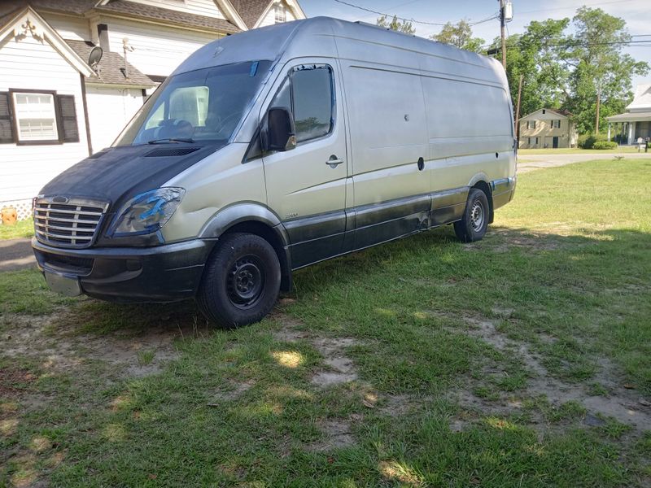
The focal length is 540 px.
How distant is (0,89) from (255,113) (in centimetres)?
1129

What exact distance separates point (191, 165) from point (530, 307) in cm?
342

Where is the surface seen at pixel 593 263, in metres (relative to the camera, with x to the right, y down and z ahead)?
(3.34, 0.24, 6.77)

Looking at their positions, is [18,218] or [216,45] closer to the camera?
[216,45]

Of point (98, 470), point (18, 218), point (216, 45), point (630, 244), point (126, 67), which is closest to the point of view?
point (98, 470)

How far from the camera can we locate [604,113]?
72.4 m

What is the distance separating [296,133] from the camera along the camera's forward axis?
5230mm

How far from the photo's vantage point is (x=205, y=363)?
4.17m

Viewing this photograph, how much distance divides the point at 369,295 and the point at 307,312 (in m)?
0.76

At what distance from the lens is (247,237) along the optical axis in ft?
15.9

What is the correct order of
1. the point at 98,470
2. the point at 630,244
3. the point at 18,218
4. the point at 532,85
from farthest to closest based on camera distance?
the point at 532,85 → the point at 18,218 → the point at 630,244 → the point at 98,470

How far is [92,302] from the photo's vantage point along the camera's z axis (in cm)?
584

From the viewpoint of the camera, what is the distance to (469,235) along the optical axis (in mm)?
8250

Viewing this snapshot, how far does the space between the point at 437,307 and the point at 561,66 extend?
79525 millimetres

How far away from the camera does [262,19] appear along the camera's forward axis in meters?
23.4

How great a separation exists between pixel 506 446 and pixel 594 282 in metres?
3.69

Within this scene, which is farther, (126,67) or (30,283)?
(126,67)

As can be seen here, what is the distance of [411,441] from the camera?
3059 mm

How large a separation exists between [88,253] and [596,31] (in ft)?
292

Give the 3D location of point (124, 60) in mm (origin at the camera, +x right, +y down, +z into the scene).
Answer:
(-6221, -5691, 16844)

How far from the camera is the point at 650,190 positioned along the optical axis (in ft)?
45.1

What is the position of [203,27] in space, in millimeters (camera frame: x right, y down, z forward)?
(-4330, -7667, 19203)
